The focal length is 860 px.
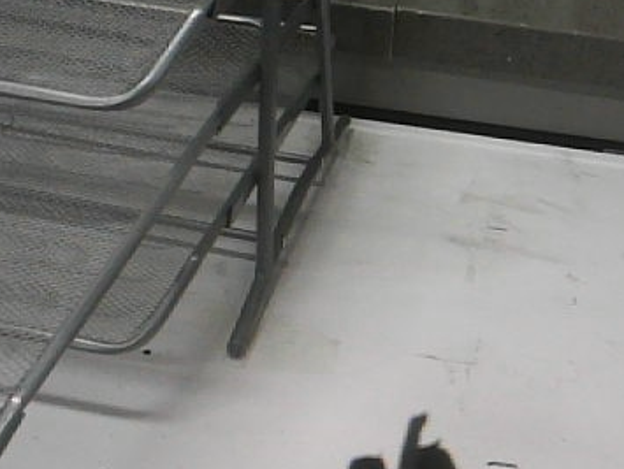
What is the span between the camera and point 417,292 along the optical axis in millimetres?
529

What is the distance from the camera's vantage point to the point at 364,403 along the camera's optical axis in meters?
0.452

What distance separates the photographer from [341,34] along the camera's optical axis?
0.671 meters

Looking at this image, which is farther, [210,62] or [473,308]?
[473,308]

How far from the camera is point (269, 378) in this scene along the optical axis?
1.525 ft

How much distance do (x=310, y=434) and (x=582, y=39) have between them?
14.50 inches

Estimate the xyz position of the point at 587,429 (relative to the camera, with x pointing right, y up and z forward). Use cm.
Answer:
(14.4, -10.2, 43.7)

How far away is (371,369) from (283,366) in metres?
0.048

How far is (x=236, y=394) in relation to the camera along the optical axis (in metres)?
0.455

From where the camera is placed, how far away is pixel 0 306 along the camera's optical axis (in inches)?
19.70

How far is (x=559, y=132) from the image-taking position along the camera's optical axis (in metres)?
0.679

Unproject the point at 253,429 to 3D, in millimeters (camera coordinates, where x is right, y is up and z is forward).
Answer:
(-29, -98, 435)

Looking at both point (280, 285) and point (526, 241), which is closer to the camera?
point (280, 285)

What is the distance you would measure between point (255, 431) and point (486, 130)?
36.0 centimetres

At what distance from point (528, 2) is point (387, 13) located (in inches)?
4.49

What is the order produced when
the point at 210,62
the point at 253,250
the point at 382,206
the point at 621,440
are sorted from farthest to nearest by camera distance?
the point at 382,206 > the point at 253,250 > the point at 210,62 > the point at 621,440

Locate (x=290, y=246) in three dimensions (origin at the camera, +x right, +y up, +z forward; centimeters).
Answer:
(-1.4, -0.8, 56.5)

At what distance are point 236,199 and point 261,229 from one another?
0.033 meters

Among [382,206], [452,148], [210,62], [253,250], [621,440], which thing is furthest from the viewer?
[452,148]

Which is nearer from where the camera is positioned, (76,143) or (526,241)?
(526,241)

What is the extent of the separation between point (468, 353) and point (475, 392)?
0.100 feet

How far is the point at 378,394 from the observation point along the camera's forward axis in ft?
1.498

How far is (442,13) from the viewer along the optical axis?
2.125 feet
